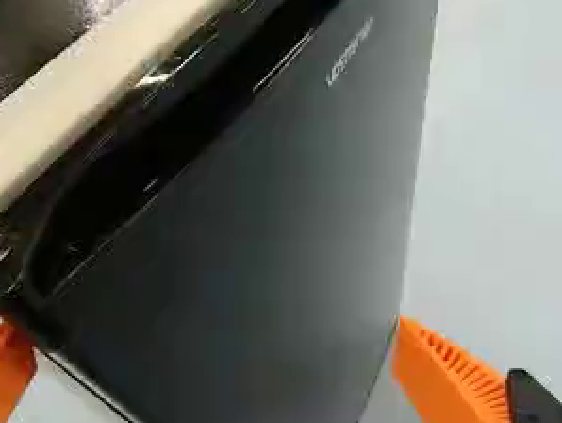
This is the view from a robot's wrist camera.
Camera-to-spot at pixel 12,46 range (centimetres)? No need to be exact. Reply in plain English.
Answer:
22 cm.
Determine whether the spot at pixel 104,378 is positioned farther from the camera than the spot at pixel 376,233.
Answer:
nope
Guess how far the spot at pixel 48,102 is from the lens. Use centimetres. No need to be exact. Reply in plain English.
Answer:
About 18 cm.
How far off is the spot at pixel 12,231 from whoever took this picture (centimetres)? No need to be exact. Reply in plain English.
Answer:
Close to 14 cm.
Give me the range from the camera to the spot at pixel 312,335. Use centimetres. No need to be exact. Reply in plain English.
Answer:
Depth: 40 cm.
